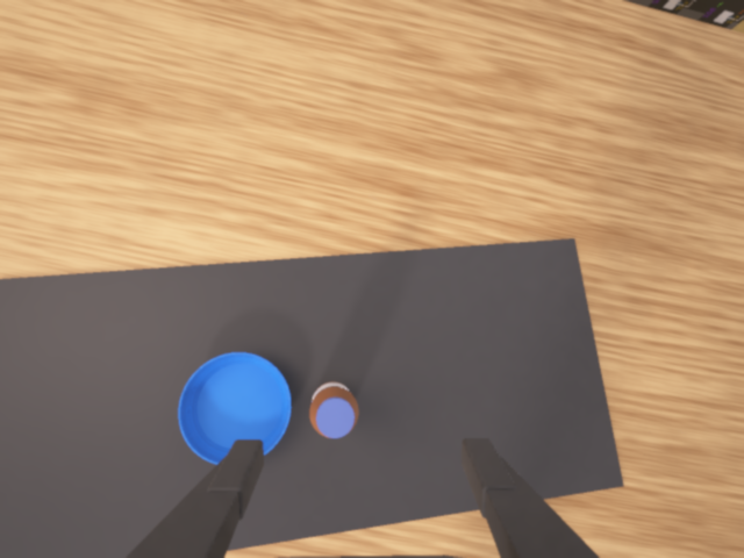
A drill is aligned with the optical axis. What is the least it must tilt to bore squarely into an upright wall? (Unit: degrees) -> 77°.
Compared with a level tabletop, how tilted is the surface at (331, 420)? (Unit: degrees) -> 0°.
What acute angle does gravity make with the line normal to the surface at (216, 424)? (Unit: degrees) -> 0°.
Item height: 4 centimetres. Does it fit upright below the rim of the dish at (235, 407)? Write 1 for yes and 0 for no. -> 0
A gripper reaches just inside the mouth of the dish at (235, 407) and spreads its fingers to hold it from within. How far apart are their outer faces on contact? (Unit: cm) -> 10 centimetres.
